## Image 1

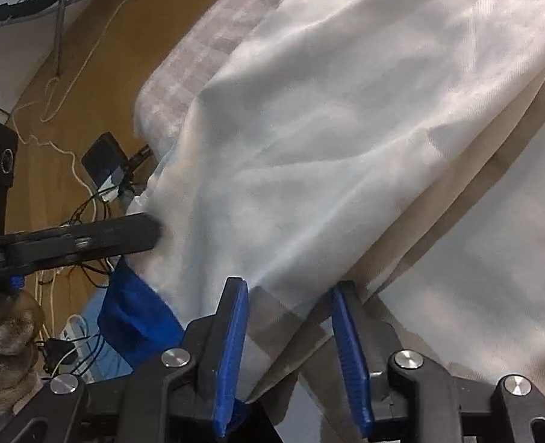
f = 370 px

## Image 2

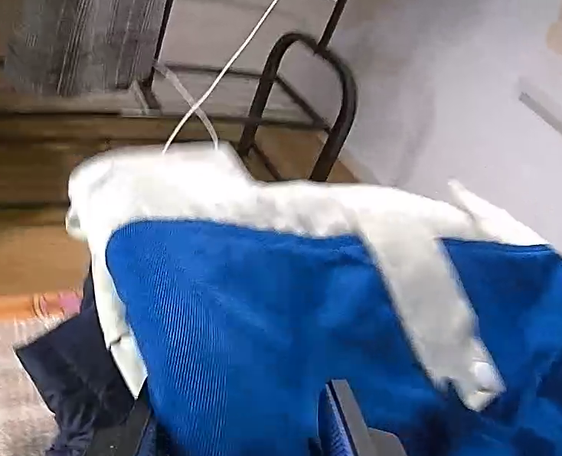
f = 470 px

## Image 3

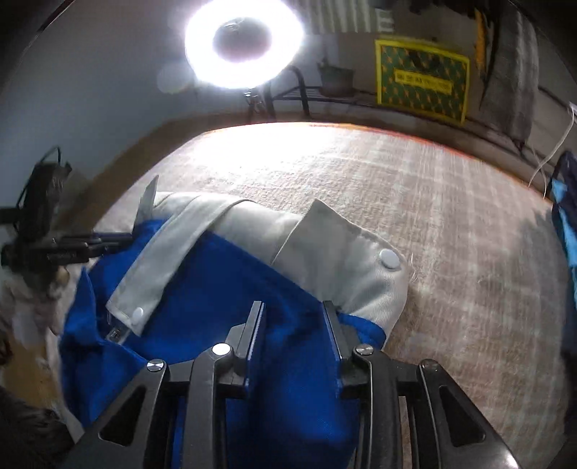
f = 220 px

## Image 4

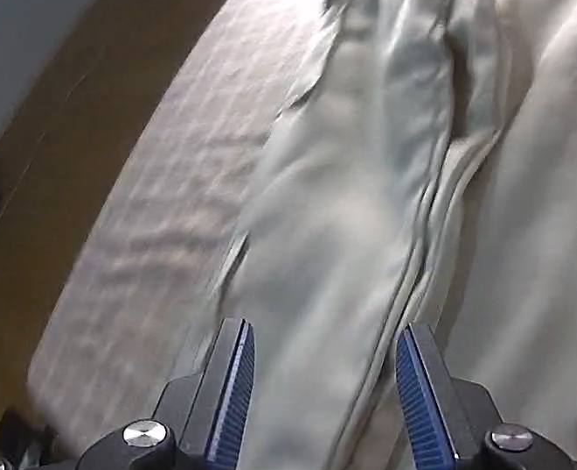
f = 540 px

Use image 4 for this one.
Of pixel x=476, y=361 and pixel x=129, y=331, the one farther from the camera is pixel x=129, y=331.
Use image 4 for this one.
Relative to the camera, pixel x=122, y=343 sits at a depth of 42.2 cm.
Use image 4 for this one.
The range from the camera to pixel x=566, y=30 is 24.7 cm.
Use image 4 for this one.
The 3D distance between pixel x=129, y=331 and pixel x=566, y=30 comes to 37.8 cm.
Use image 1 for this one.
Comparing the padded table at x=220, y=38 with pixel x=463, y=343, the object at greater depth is the padded table at x=220, y=38.
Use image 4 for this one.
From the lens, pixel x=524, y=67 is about 25.2 cm away.
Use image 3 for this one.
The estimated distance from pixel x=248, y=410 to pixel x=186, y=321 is 7.2 cm.
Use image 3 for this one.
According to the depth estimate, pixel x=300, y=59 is 76.5 cm from the camera.
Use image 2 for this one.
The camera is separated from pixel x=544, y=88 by 87.1 cm.
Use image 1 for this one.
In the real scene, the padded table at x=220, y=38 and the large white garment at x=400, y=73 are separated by 19.2 cm, point to point.
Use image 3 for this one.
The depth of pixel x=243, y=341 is 8.4 cm.
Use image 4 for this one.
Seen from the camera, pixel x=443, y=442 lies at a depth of 8.0 cm.
